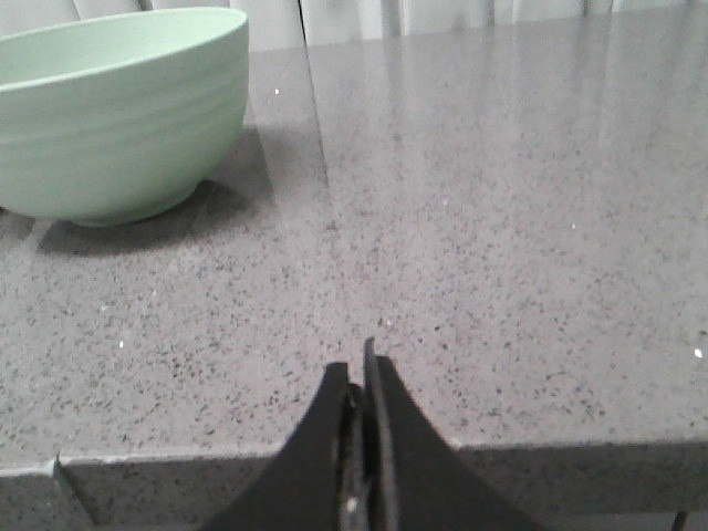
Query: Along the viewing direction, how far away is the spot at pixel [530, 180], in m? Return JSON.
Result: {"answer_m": 0.321}
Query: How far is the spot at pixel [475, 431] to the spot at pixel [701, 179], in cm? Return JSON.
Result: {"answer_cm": 21.7}
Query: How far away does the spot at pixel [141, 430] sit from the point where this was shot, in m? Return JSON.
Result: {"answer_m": 0.194}
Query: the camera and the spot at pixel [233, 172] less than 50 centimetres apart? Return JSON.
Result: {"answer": true}
